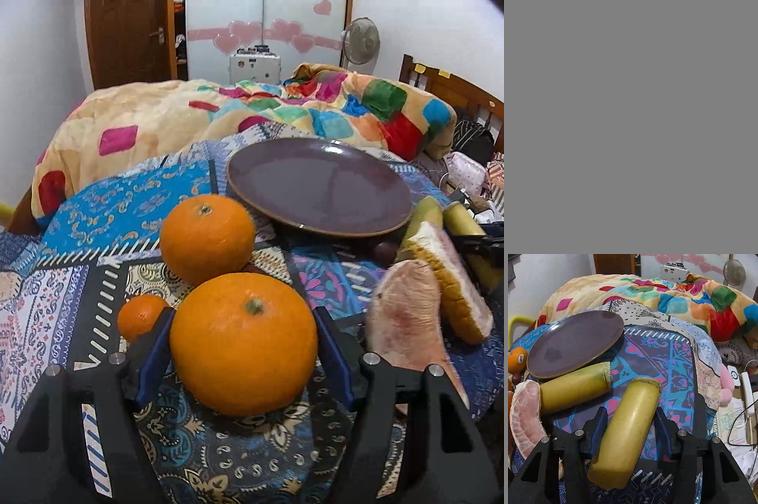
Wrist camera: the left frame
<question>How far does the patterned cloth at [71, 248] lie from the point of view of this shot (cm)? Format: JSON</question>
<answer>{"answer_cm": 17.7}</answer>
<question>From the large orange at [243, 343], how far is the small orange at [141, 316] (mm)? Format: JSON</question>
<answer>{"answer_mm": 68}</answer>
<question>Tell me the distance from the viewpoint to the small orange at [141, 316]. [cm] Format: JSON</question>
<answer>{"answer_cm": 11.3}</answer>
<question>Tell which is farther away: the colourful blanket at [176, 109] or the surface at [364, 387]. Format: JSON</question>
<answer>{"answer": "colourful blanket at [176, 109]"}</answer>
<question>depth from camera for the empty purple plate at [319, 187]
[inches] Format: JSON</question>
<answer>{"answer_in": 9.1}</answer>
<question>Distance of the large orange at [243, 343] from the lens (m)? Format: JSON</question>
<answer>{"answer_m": 0.074}</answer>
